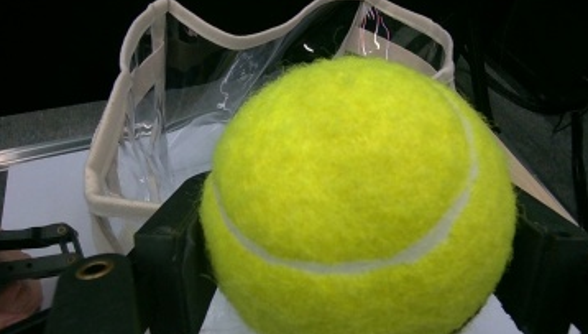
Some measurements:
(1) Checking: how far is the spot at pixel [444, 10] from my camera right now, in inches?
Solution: It's about 54.4 inches away.
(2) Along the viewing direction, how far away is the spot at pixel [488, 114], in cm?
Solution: Maybe 138.1 centimeters.
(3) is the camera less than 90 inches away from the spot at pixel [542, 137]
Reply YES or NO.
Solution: YES
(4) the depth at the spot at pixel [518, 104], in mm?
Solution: That's 1448 millimeters.
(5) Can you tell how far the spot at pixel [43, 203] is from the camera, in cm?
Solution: Estimated at 39.2 centimeters.
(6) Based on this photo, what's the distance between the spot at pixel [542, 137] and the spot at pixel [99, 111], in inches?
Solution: My estimate is 68.3 inches.
